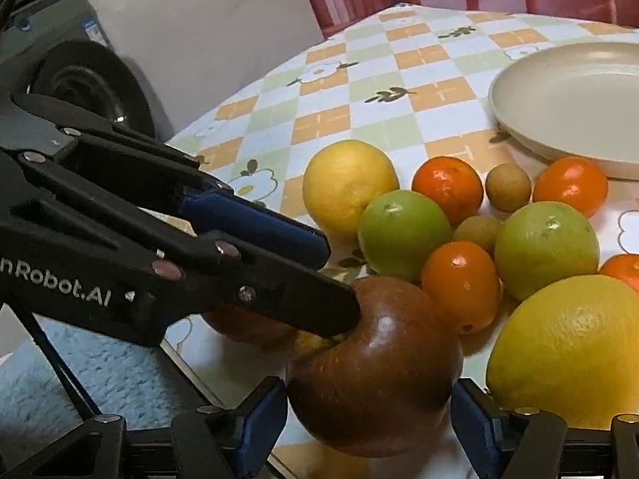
The yellow fruit at column 578, row 352 and the apple at column 371, row 394: distance?
A) 7 centimetres
B) 1 centimetre
C) 3 centimetres
D) 2 centimetres
A)

What's the actual width across the apple at column 371, row 394?
A) 4 centimetres
B) 7 centimetres
C) 5 centimetres
D) 11 centimetres
C)

Checking: how far is the yellow fruit at column 578, row 352 from my camera right now?
A) 14 centimetres
B) 4 centimetres
C) 7 centimetres
D) 25 centimetres
A)

Give the depth of the apple at column 371, row 394 relative to the camera.
A) 5 centimetres
B) 6 centimetres
C) 9 centimetres
D) 13 centimetres
D)

